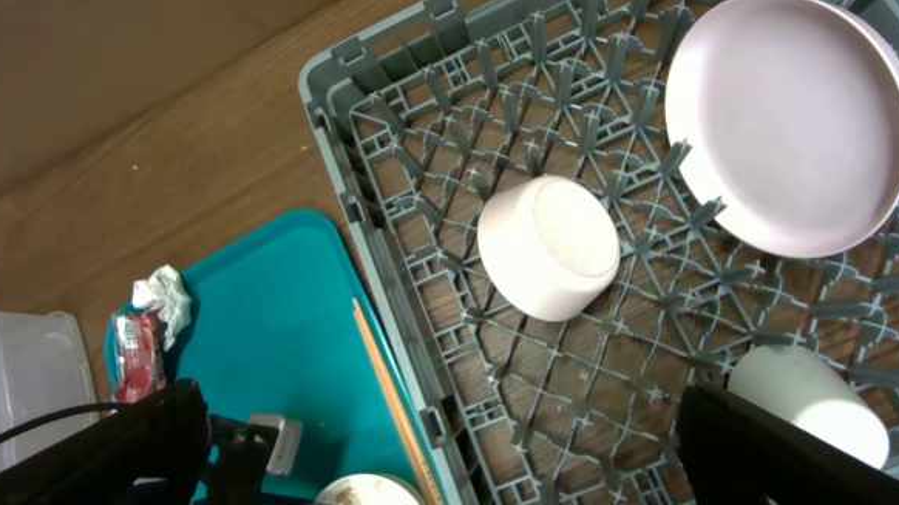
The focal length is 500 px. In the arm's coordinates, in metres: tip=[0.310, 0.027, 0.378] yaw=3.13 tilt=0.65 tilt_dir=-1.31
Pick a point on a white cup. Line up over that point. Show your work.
White cup: pixel (549, 241)
Spot straight below the gripper: (528, 340)
Gap right in the picture: about 0.021 m
Gap up in the picture: about 0.074 m
Picture right, in the arm's axes = (cos(yaw), sin(yaw)) = (cos(3.13), sin(3.13)) = (-1.000, 0.012)
Picture up, in the arm's axes = (-sin(yaw), cos(yaw)) = (-0.012, -1.000)
Move = gap right * picture right + gap up * picture up = 0.021 * (-1.000, 0.012) + 0.074 * (-0.012, -1.000) = (-0.022, -0.074) m
Goal = tip + move = (0.310, 0.027) + (-0.022, -0.074) = (0.288, -0.047) m
Distance to move = sqrt((-0.022)^2 + (-0.074)^2) = 0.077 m
Lined up before moving (within 0.02 m)? 0.077 >= 0.02, so no
